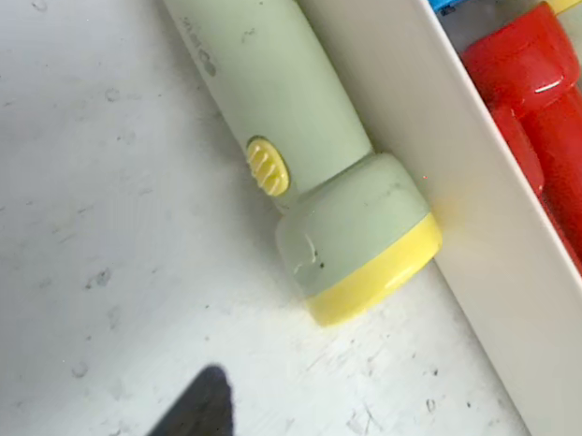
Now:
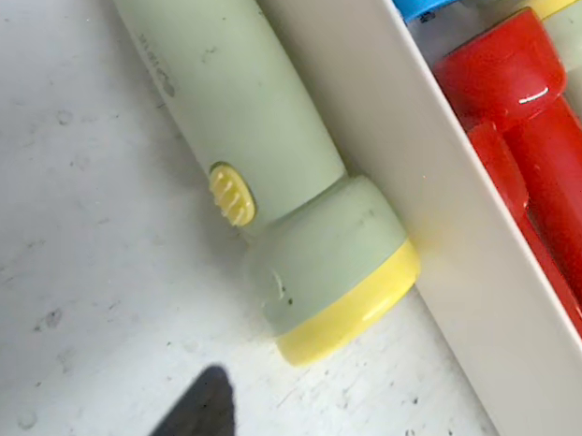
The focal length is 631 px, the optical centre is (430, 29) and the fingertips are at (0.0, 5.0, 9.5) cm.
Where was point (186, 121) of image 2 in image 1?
[225, 99]
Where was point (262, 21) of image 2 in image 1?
[295, 8]
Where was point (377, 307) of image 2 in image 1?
[402, 273]
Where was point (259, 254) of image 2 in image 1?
[292, 222]
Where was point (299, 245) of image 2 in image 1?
[329, 214]
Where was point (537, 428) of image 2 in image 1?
[552, 397]
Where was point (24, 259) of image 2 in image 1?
[76, 223]
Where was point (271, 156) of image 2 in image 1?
[304, 132]
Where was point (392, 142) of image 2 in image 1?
[417, 122]
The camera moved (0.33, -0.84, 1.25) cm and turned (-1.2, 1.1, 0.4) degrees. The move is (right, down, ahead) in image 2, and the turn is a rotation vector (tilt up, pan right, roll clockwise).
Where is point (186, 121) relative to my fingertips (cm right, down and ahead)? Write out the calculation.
In image 1: (225, 99)
Lens distortion: small
Without the rotation = (225, 99) rotated by (1.2, -1.1, -0.4) degrees = (212, 88)
Parallax in y = 88 − 121 = -33 px
Pixels from centre = 88 − 29 = 59 px
Depth = (focal length × move down − pixels from centre × move ahead) ÷ parallax = (631 × (-0.84) − 59 × 1.25) ÷ (-33) = (-530.04 − 73.75) ÷ (-33) = -603.79 ÷ (-33) = 18.3 cm
Right of the camera ≈ -7.1 cm
Down from the camera ≈ 2.5 cm
From the fingertips = (right, down, depth) − fingertips = (-7.1, 2.5, 18.3) − (0.0, 5.0, 9.5) = (-7.1, -2.5, 8.8) cm
If I closed now, would that point be between the fingertips? no
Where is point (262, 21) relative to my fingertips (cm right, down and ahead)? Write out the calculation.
In image 1: (295, 8)
Lens distortion: small
Without the rotation = (295, 8) rotated by (1.2, -1.1, -0.4) degrees = (282, -4)
Parallax in y = -4 − 21 = -25 px
Pixels from centre = -4 − 29 = -33 px
Depth = (focal length × move down − pixels from centre × move ahead) ÷ parallax = (631 × (-0.84) − (-33) × 1.25) ÷ (-25) = (-530.04 − (-41.25)) ÷ (-25) = -488.79 ÷ (-25) = 19.6 cm
Right of the camera = (x − centre x) × depth ÷ focal length = (262 − 430) × 19.6 ÷ 631 = -5.2 cm
Down from the camera = (y − centre y) × depth ÷ focal length = (21 − 29) × 19.6 ÷ 631 = -0.2 cm
From the fingertips = (right, down, depth) − fingertips = (-5.2, -0.2, 19.6) − (0.0, 5.0, 9.5) = (-5.2, -5.2, 10.1) cm
If I closed now, would that point be between the fingertips? no
